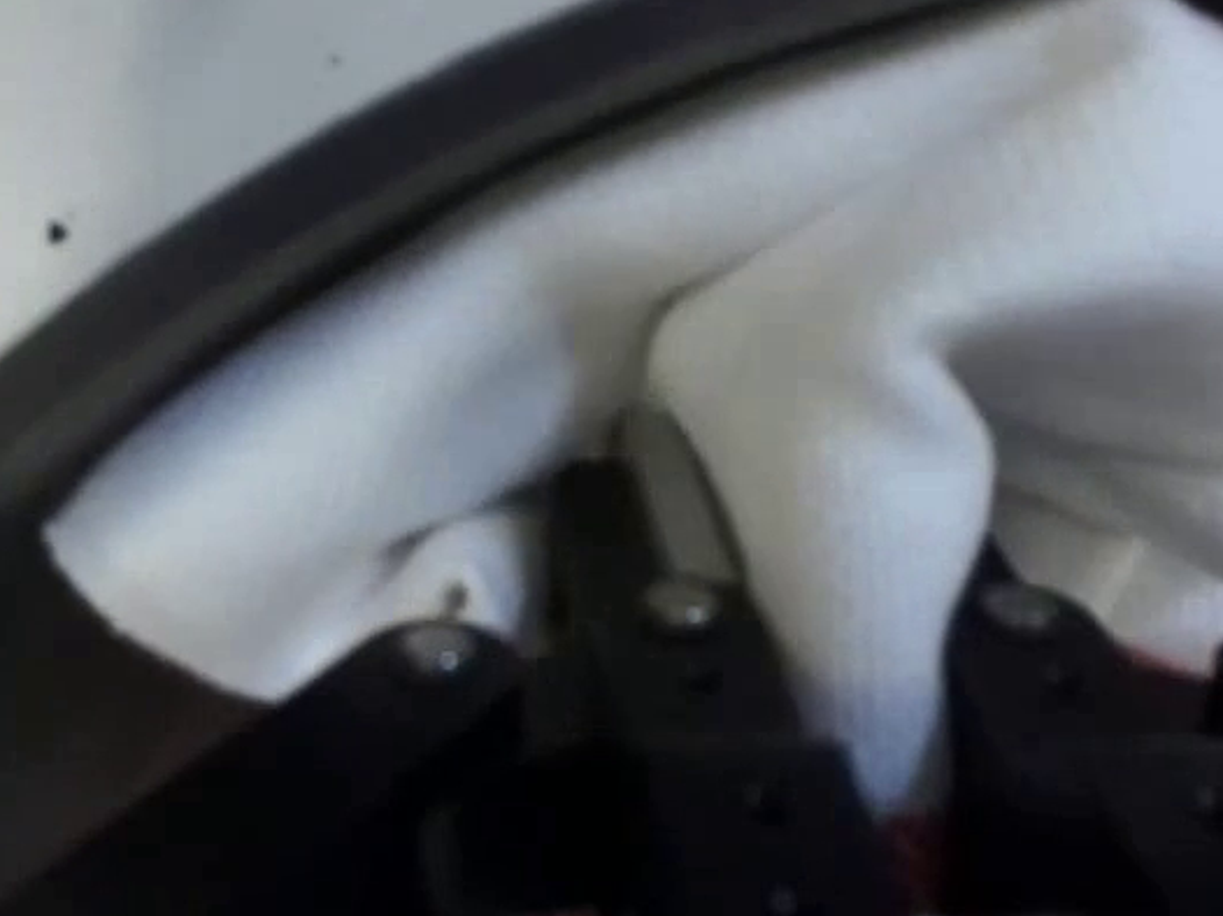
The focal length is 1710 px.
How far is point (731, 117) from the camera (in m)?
0.138
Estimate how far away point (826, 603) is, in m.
0.127
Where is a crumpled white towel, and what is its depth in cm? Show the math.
Location: (1168, 224)
Endpoints: (753, 90), (918, 796)
Apparent size = sqrt((918 - 753)**2 + (796 - 90)**2) = 725 px
Physical size ~ 5.6 cm
Distance = focal length * physical size / apparent size = 1710 * 5.6 / 725 = 13.2 cm
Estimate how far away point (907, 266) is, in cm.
13.2
